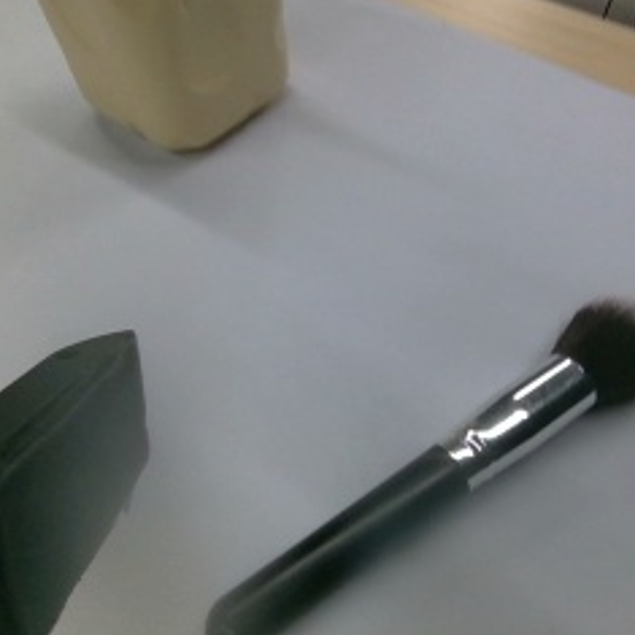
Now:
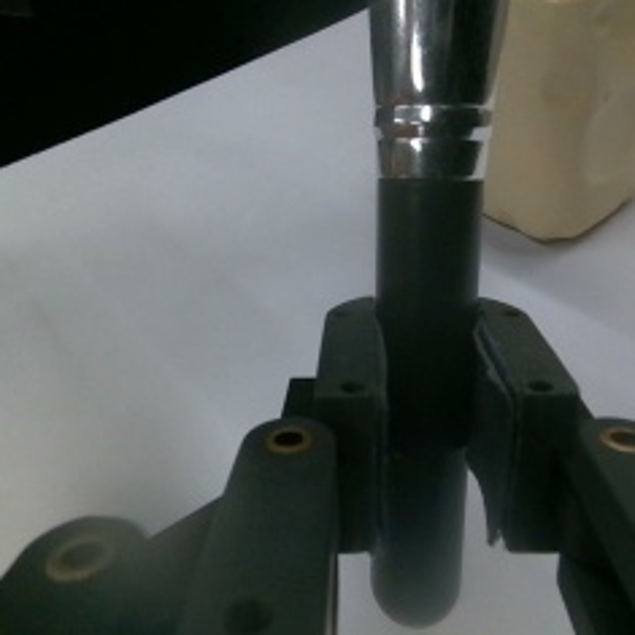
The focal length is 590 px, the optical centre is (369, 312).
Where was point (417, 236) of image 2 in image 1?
moved
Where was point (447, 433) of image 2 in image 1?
moved
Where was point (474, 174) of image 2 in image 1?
moved
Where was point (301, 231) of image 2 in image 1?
out of view
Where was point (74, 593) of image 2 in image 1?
on the gripper
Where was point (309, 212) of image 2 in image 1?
out of view
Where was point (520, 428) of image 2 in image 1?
on the gripper
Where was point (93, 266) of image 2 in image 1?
out of view
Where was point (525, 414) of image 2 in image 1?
on the gripper
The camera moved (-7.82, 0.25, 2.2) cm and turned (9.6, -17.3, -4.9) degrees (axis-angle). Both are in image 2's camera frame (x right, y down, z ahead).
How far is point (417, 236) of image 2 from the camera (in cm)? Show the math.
Match in image 1: it moved, so can't triangulate
Depth by eye ≈ 7.3 cm
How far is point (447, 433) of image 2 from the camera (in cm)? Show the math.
Match in image 1: it moved, so can't triangulate
Depth by eye ≈ 8.2 cm
